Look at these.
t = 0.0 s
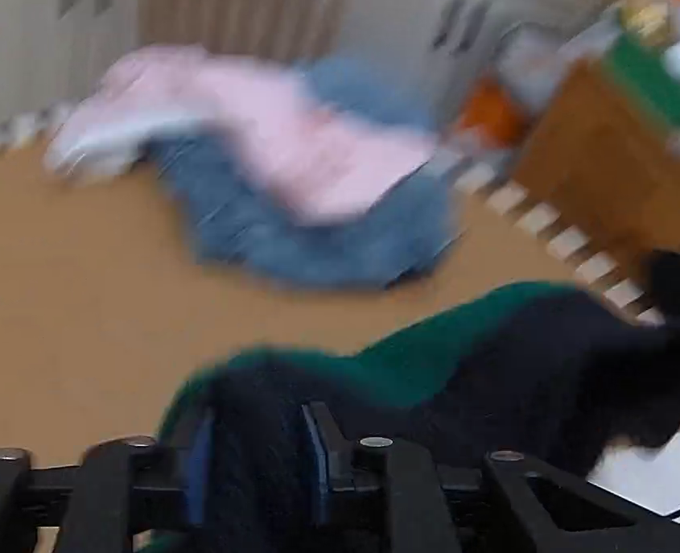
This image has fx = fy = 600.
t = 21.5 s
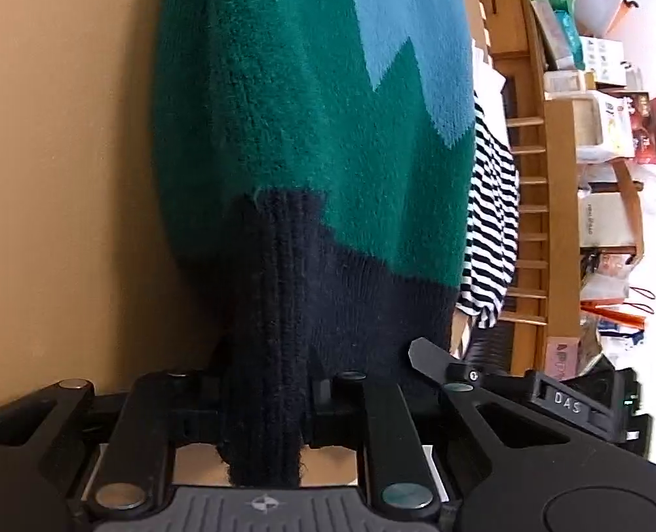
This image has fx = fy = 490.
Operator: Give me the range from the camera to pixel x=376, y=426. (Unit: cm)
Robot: Maybe 8.2 cm.
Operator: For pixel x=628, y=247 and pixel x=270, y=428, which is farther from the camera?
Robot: Pixel x=628, y=247 is more distant.
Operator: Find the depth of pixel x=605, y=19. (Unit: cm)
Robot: The camera is 96.9 cm from pixel x=605, y=19.
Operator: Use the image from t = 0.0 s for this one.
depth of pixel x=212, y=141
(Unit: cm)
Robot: Pixel x=212, y=141 sits about 57.5 cm away.
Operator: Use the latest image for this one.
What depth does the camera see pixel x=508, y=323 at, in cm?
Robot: It's 90.5 cm away.
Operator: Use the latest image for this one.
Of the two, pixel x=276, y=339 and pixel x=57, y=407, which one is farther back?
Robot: My answer is pixel x=276, y=339.
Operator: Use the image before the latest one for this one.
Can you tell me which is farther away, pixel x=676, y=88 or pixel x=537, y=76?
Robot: Pixel x=537, y=76 is the more distant one.
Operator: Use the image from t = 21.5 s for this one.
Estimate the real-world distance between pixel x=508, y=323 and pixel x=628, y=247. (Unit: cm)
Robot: roughly 31.1 cm
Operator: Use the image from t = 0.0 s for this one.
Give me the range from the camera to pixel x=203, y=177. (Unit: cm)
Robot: Maybe 53.9 cm.
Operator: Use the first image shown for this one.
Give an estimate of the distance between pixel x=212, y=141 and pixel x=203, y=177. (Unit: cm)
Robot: Around 5.6 cm, point to point.
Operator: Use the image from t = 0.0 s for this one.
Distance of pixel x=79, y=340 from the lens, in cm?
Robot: That's 43.7 cm.
